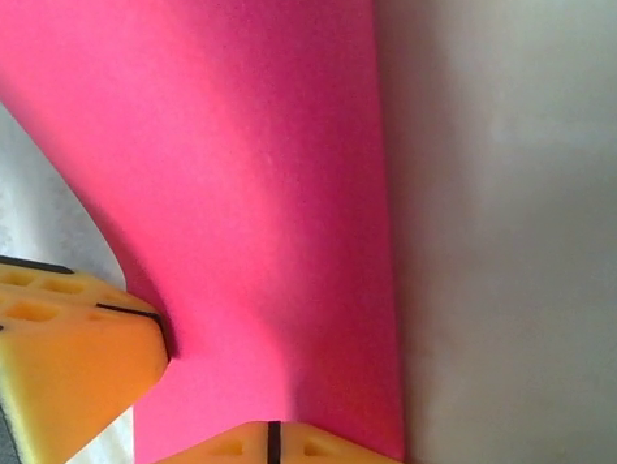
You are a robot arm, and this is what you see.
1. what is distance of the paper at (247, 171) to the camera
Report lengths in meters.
0.08 m.
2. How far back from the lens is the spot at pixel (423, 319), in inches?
3 in.
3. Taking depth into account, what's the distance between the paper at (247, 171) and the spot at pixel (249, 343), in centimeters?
3 cm.
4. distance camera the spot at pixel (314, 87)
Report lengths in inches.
3 in.
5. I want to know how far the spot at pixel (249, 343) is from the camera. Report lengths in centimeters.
10 cm.
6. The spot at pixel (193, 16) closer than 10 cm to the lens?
Yes.
